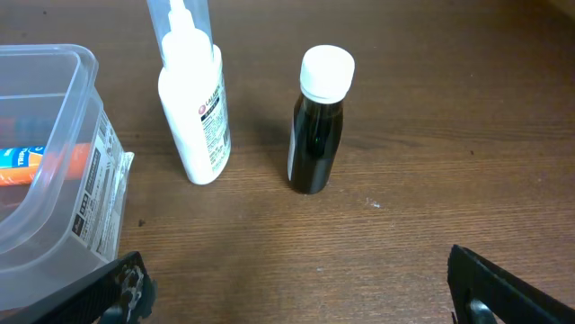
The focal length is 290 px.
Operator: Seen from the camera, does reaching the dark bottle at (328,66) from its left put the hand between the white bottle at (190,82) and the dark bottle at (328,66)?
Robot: Yes
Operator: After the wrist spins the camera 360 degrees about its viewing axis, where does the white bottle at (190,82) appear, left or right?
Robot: Left
